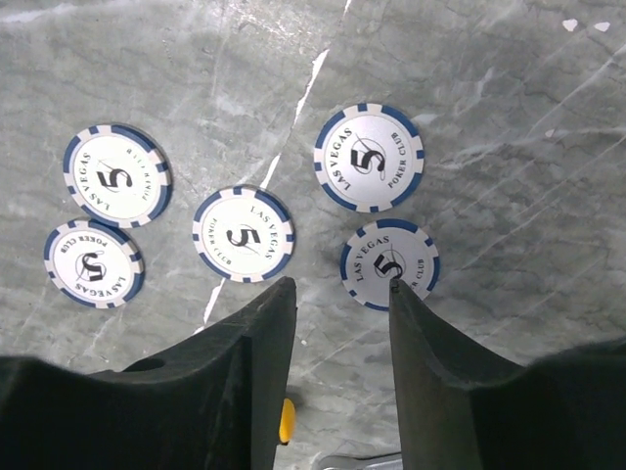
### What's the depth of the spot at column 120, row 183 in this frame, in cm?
~17.0 centimeters

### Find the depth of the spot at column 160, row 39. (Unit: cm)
~15.1 centimeters

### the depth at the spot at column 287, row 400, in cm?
~19.0 centimeters

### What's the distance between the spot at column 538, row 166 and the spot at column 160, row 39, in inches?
~5.6 inches

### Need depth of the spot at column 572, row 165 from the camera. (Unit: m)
~0.147 meters

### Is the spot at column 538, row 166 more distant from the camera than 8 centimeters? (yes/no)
Yes

